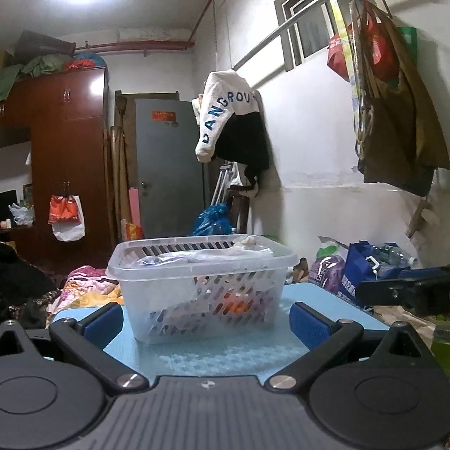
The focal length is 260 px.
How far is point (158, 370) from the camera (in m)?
0.320
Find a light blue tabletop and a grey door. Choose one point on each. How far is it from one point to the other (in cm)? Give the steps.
Light blue tabletop: pixel (216, 350), depth ≈ 36.9 cm
Grey door: pixel (167, 166), depth ≈ 277.9 cm
Gap in the image plane ≈ 114.9 cm
Depth gap = 277.9 − 36.9 = 241.0 cm
Distance = √(gap in the image plane² + depth gap²) = √(114.9² + 241.0²) = 267.0 cm
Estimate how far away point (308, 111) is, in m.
1.106
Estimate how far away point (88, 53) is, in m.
2.123
